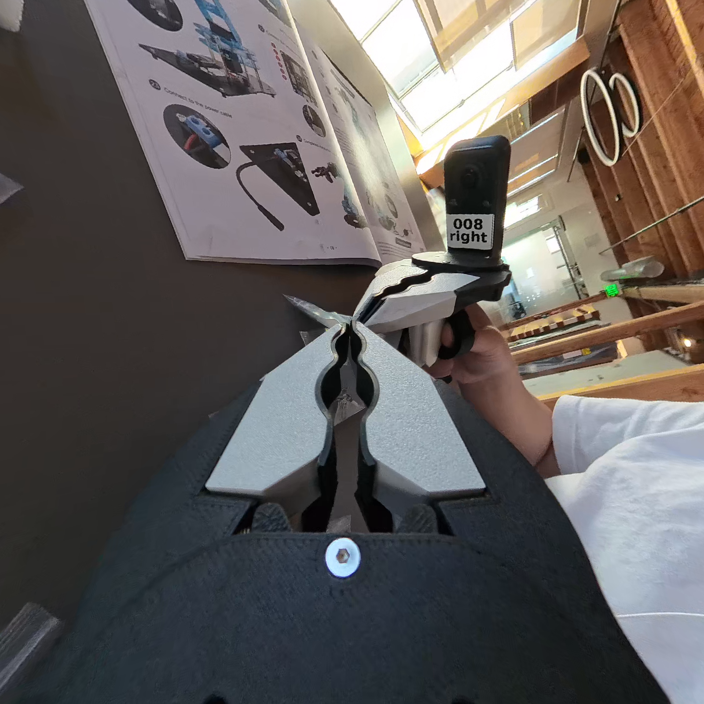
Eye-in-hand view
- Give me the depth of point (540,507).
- 2.4 in
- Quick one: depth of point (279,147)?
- 8.2 in
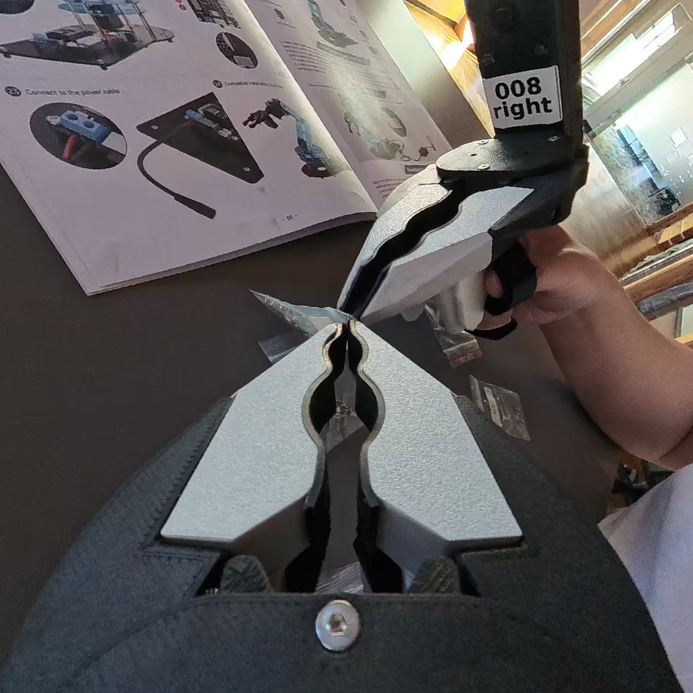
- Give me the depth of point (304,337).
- 7.9 in
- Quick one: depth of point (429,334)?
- 10.5 in
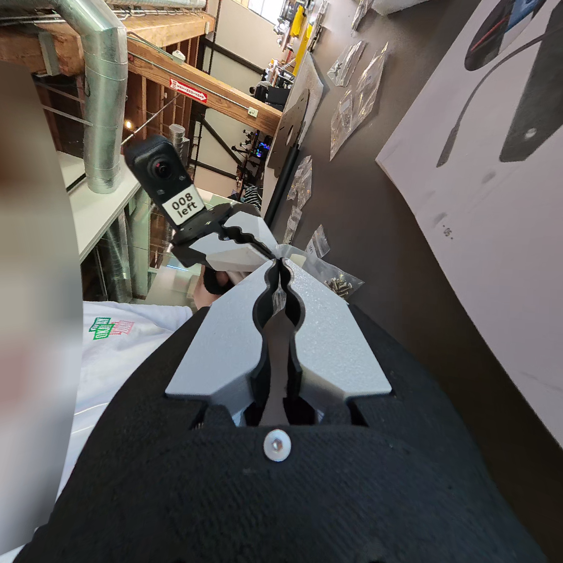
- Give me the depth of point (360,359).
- 2.9 in
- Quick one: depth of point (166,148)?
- 8.5 in
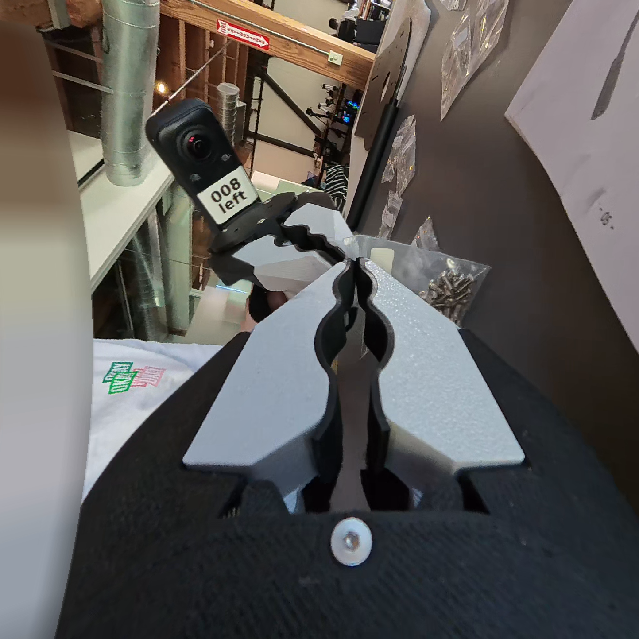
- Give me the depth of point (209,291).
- 123.3 in
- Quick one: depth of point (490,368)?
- 3.2 in
